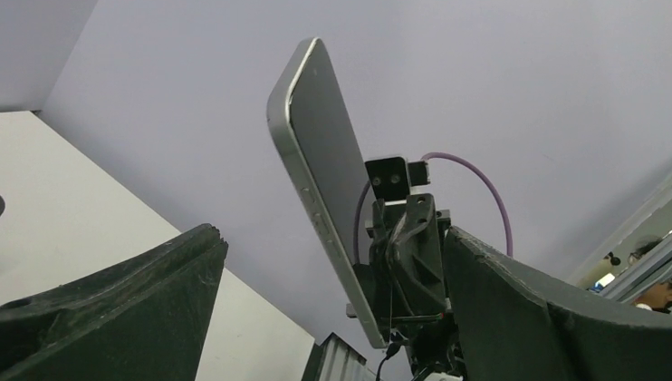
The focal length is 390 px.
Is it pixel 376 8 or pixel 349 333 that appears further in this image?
pixel 349 333

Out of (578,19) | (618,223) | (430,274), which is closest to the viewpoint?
(430,274)

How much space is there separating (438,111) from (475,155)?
107 mm

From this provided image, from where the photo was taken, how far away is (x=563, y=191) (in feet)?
2.364

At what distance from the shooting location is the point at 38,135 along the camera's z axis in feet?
2.322

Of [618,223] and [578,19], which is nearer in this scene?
[578,19]

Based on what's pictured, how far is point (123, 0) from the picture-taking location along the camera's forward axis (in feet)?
2.319

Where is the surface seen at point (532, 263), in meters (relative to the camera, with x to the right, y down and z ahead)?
(0.388, 0.144, 0.763)

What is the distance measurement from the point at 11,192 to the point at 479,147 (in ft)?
2.486

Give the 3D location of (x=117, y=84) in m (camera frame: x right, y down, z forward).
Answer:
(-0.417, -0.201, 0.751)

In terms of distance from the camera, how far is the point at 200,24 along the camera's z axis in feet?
2.299

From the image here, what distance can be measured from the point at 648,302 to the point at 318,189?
74.0cm

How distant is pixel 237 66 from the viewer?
0.712 meters

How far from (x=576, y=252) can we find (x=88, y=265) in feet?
2.771

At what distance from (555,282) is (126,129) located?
836 millimetres

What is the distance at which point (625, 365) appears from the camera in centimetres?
5.0

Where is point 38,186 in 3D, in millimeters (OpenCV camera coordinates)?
(-469, -6, 623)

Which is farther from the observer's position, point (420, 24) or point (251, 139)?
point (251, 139)

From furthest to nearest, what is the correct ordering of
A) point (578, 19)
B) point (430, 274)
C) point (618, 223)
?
point (618, 223) → point (578, 19) → point (430, 274)

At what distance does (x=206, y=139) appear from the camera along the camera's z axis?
0.755 metres

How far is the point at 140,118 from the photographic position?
0.763 metres

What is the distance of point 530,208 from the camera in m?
0.736

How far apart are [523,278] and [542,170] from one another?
713 mm
